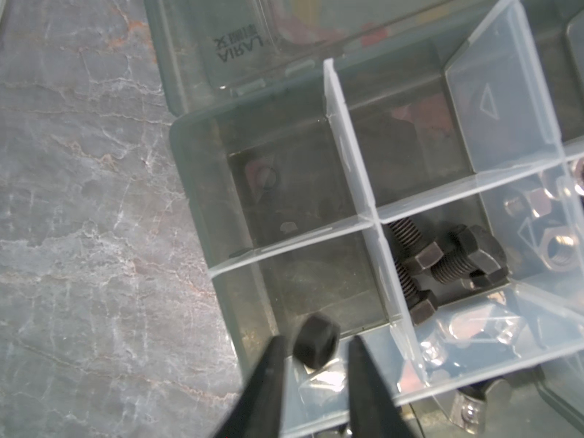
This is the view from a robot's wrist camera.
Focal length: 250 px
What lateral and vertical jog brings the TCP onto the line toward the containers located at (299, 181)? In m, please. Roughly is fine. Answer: Left by 0.01 meters, up by 0.03 meters
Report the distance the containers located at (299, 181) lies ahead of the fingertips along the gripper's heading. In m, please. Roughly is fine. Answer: 0.08 meters
